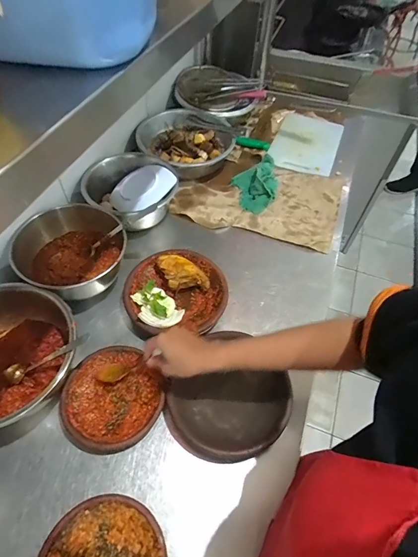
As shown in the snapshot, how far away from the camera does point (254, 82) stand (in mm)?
1115

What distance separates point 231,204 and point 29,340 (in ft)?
1.87

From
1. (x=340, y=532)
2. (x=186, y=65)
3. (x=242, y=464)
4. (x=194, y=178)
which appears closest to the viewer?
(x=340, y=532)

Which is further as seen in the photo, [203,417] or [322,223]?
[322,223]

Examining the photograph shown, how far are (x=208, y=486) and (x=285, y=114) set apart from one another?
111.5cm

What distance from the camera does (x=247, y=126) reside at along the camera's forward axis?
44.27 inches

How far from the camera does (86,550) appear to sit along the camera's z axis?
1.474 ft

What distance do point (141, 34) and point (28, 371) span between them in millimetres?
532

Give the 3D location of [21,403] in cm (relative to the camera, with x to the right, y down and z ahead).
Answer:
(-30.6, 20.4, 54.8)

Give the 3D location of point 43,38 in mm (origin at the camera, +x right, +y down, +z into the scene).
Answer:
(-163, -237, 332)

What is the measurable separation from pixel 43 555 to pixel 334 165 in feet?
3.46

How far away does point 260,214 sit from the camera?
0.86 m

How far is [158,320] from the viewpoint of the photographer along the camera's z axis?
2.053 ft

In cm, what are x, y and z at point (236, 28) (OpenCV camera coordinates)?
(9.9, -91.9, 123.4)

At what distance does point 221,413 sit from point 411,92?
176.5cm

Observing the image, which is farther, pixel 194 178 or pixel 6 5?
pixel 194 178

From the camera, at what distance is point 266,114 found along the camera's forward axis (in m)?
1.17

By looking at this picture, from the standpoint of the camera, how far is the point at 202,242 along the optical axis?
804 mm

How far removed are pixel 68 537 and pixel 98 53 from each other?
595 millimetres

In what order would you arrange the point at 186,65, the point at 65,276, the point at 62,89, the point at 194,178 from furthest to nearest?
the point at 186,65
the point at 194,178
the point at 65,276
the point at 62,89

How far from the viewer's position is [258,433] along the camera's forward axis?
0.55 m

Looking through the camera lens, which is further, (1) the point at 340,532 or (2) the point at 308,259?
(2) the point at 308,259

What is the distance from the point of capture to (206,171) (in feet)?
2.94
